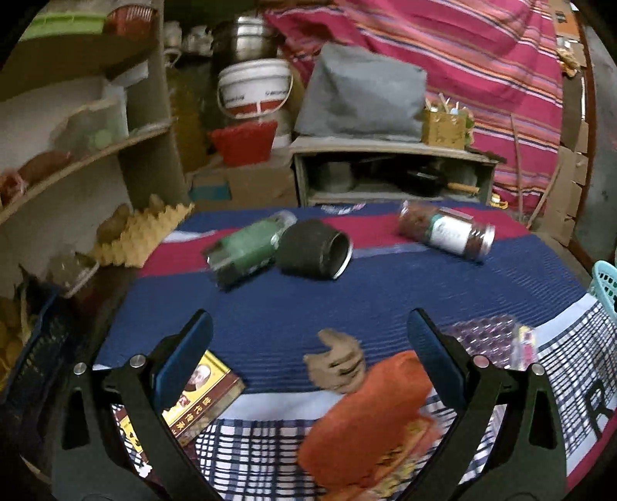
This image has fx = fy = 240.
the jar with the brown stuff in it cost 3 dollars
### Tell me the distance between the camera and the cloth-covered table at pixel column 386, row 293.
Roughly 25.9cm from the viewpoint.

### For this image, determine the depth of the crumpled brown scrap at pixel column 339, row 362.
Around 16.0cm.

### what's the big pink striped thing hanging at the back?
it's a piece of striped fabric hung up like a curtain.

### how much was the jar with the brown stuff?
3 dollars

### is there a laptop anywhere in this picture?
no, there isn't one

### Camera-wise, the black can at pixel column 316, row 251 or the orange wrapper at pixel column 366, row 416, which is closer?
Going with the orange wrapper.

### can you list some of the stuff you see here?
jars, a printed box, an orange bundle, an egg tray, a bucket, shelves and a striped cloth

